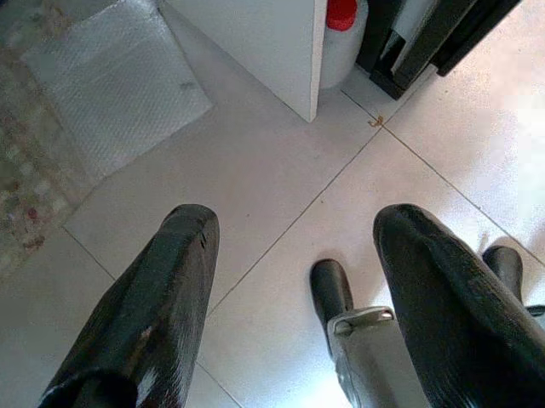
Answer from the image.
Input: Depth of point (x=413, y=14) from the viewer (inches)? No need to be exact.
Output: 18
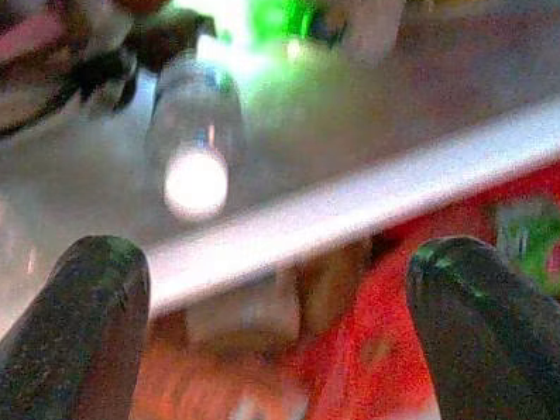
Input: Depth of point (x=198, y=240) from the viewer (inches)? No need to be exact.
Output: 11
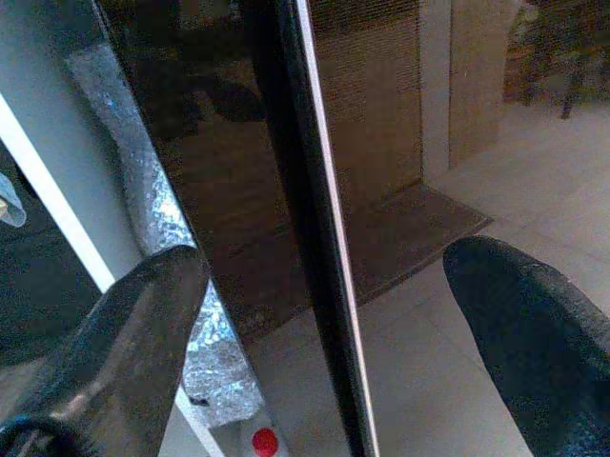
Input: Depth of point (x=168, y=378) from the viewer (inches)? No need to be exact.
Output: 3
